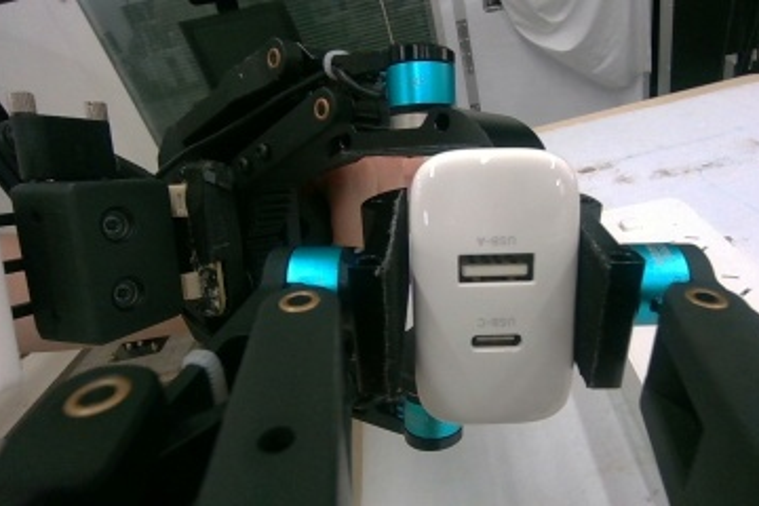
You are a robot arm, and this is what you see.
Operator: For a person facing the camera, which one is on their right, the white power strip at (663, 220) or the white plug adapter?
a: the white power strip b: the white plug adapter
Robot: b
Operator: If the two objects switched spots, which would shift left in the camera's view, the white plug adapter or the white power strip?
a: the white power strip b: the white plug adapter
Robot: a
Operator: Suppose a person claims the white power strip is farther from the lens than the white plug adapter. Is that person right or wrong?
a: wrong b: right
Robot: b
Operator: A helper must lay a rope straight from the camera to one object. Which requires the shortest rope, the white plug adapter or the white power strip?
a: the white plug adapter b: the white power strip
Robot: a
